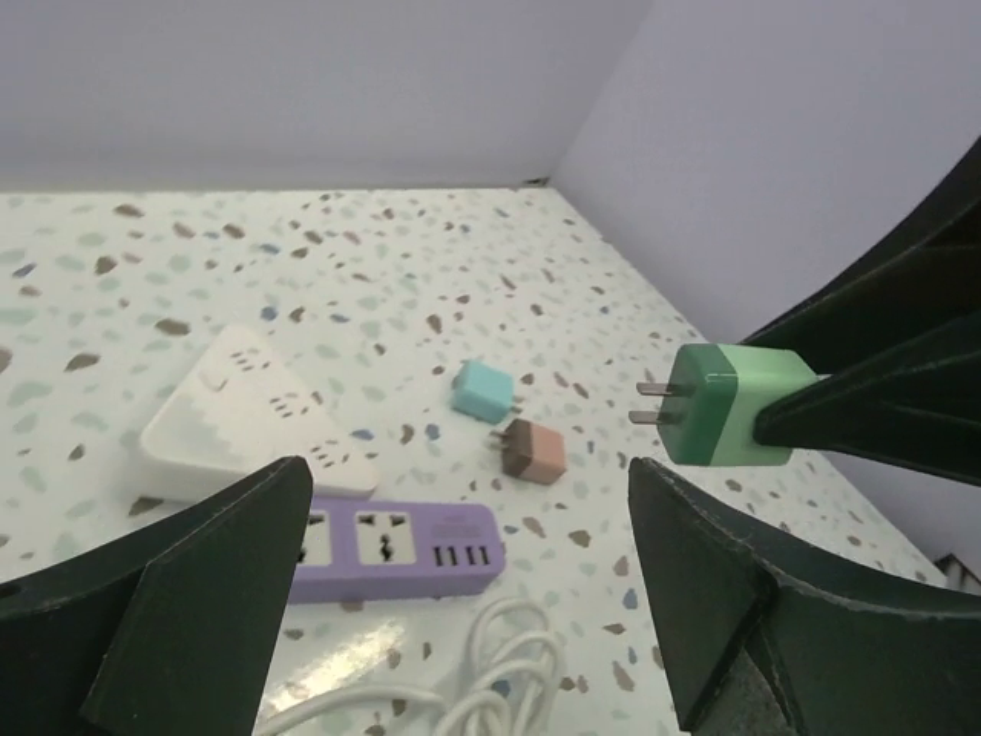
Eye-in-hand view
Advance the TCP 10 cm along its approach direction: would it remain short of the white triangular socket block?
yes

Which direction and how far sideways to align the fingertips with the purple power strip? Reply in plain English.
The lateral move that lines the hand up with the purple power strip is 6.5 cm left.

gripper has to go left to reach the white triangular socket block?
yes

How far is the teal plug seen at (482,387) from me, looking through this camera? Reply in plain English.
The teal plug seen at (482,387) sits 48.0 cm from the camera.

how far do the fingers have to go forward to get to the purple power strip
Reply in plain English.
The along-axis distance from the fingertips to the purple power strip works out to 6.9 cm.

